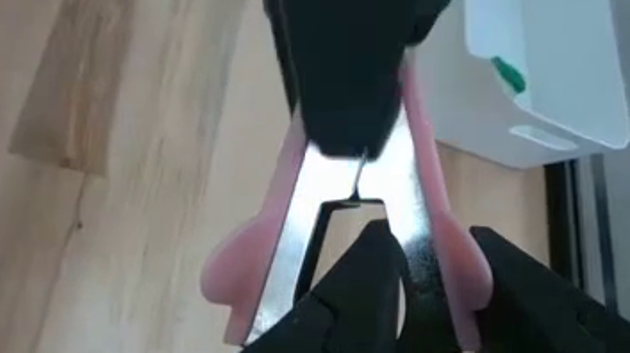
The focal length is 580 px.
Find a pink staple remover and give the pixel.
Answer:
(343, 209)

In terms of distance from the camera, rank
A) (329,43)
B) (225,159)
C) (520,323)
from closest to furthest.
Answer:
(520,323) → (329,43) → (225,159)

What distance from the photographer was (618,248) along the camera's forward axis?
1993 millimetres

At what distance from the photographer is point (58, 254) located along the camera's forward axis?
26.1cm

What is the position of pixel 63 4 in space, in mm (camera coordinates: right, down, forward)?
(-121, -84, 290)

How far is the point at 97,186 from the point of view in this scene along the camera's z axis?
276 mm

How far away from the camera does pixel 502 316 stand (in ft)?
0.250

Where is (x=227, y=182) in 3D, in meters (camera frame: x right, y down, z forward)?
(-0.044, 0.003, 0.309)

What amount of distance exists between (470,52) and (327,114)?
27.6 centimetres

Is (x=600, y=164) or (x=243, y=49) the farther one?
(x=600, y=164)

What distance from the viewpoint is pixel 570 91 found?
0.421 m

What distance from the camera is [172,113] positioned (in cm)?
30.4

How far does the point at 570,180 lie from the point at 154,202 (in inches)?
12.47

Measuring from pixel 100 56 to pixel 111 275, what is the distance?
0.348 ft

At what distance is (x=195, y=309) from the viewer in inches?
11.16

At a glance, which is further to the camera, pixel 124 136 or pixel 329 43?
pixel 124 136

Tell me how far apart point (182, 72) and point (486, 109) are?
17.8 centimetres

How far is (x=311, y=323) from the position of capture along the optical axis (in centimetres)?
6.8
